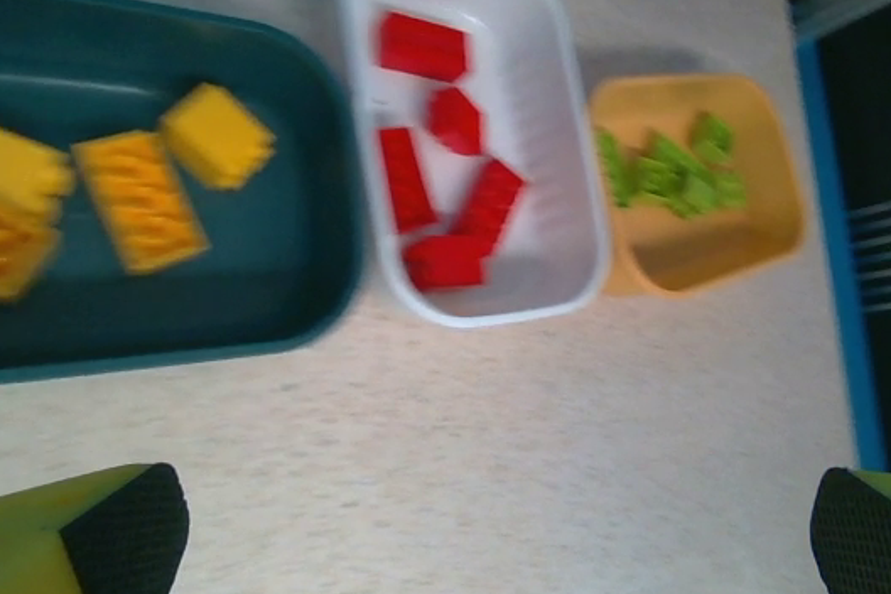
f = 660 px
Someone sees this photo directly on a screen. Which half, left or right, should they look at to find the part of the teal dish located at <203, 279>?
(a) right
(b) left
b
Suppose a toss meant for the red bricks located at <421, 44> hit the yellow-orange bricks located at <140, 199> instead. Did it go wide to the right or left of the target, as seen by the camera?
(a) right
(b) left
b
